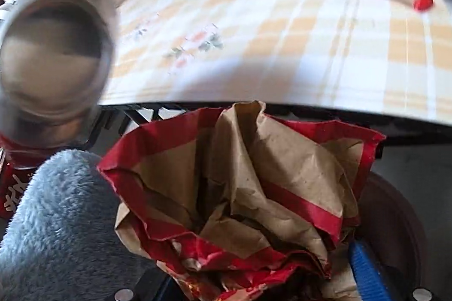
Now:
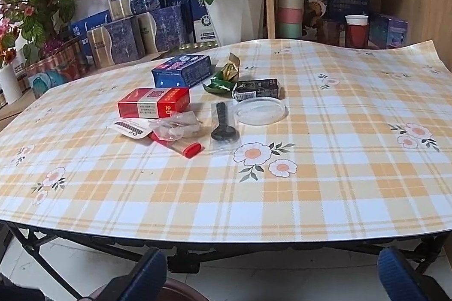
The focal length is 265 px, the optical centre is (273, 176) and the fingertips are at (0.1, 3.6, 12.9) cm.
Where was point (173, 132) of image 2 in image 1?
out of view
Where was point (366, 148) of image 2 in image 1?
out of view
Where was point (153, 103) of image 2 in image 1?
out of view
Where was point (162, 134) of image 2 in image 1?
out of view
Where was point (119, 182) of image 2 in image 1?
[322, 33]
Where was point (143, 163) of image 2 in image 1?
[351, 11]
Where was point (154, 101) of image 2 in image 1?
out of view
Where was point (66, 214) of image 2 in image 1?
[236, 77]
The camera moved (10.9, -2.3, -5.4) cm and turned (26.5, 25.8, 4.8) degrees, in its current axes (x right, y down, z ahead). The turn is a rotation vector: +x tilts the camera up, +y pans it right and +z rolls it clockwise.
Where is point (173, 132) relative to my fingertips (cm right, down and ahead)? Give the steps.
Match in image 1: out of view, so can't triangulate
Depth ≈ 27.3 cm
Right of the camera ≈ -11.0 cm
Down from the camera ≈ -4.9 cm
Offset = (right, down, depth) − fingertips = (-11.0, -4.9, 27.3) − (0.1, 3.6, 12.9) = (-11.1, -8.5, 14.4) cm
Between the fingers? no
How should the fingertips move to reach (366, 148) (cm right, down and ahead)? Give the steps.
Match in image 1: out of view, so can't triangulate
Depth ≈ 27.6 cm
Right of the camera ≈ 10.1 cm
Down from the camera ≈ -3.0 cm
Offset = (right, down, depth) − fingertips = (10.1, -3.0, 27.6) − (0.1, 3.6, 12.9) = (10.0, -6.6, 14.7) cm
Between the fingers? no
